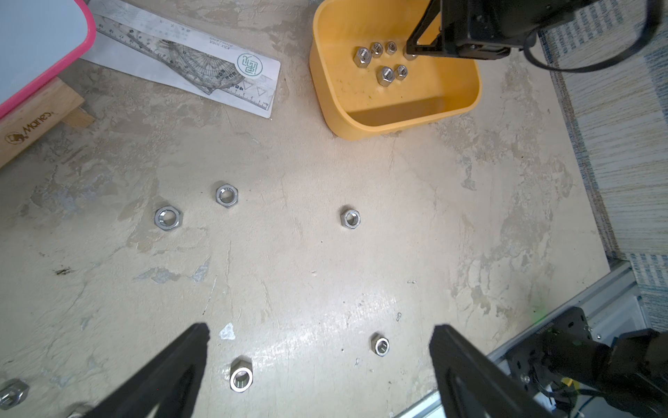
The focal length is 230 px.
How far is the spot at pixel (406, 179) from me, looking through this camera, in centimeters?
35.6 cm
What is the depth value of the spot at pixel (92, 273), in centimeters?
22.9 cm
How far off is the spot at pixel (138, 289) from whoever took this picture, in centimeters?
23.9 cm
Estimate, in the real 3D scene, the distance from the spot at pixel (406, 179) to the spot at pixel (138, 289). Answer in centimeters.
35.5 cm
